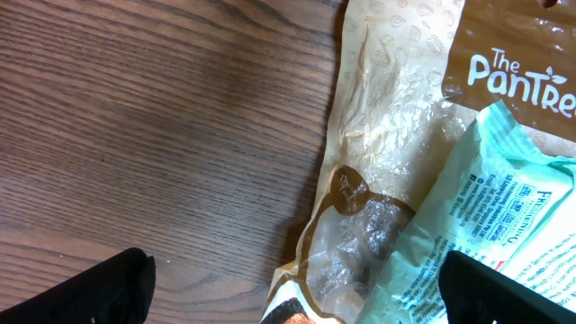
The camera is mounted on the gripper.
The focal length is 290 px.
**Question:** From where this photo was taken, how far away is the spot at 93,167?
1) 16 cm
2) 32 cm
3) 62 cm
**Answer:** 1

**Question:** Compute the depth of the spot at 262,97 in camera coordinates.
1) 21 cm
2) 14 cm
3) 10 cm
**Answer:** 2

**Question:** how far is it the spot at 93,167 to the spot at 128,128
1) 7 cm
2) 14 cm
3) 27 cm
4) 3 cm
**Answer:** 4

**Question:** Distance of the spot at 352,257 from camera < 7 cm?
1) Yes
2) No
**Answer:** 2

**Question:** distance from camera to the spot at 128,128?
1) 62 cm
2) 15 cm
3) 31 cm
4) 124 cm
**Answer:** 2

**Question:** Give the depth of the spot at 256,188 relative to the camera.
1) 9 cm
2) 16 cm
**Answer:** 2

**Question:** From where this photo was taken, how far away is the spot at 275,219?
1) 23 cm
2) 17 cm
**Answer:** 2

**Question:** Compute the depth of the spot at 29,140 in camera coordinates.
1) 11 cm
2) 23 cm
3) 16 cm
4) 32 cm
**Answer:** 3

